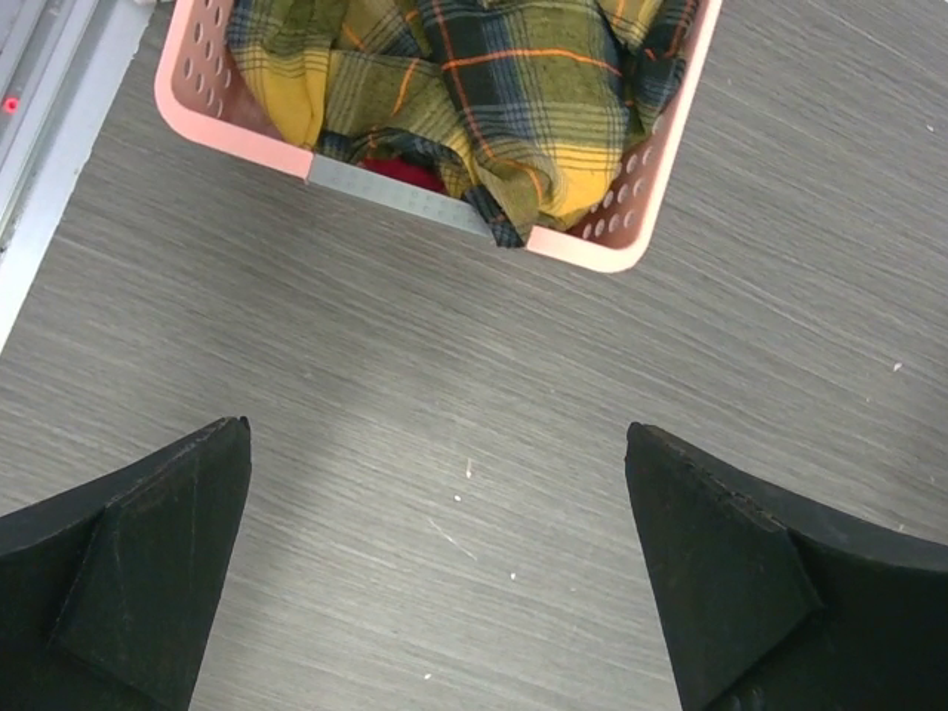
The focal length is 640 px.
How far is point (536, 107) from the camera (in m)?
0.257
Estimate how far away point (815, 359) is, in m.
0.380
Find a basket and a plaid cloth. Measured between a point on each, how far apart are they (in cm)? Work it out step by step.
Basket: pixel (191, 77), depth ≈ 25.9 cm
Plaid cloth: pixel (505, 92), depth ≈ 25.5 cm
Offset in the image plane ≈ 12.8 cm
Depth offset = 25.9 - 25.5 = 0.4 cm
Straight-line distance = sqrt(offset in the image plane^2 + depth offset^2) = sqrt(12.8^2 + 0.4^2) = 12.8 cm
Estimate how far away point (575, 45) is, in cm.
26.7
